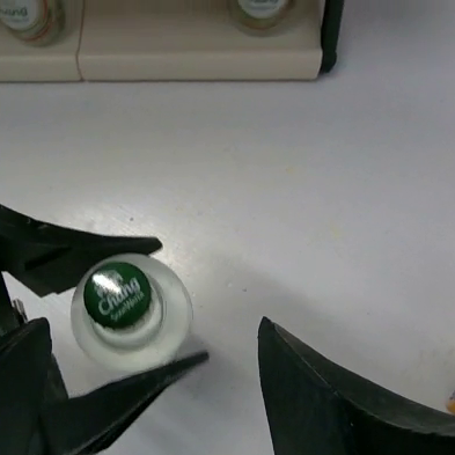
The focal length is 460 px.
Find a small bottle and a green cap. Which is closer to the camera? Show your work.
Small bottle: at (36, 22), depth ≈ 40.9 cm
Green cap: at (118, 288), depth ≈ 17.8 cm
Compare the depths: 17.8 < 40.9
Closer: green cap
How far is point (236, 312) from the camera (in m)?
0.403
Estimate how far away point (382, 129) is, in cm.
42.0
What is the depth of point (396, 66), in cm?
42.9
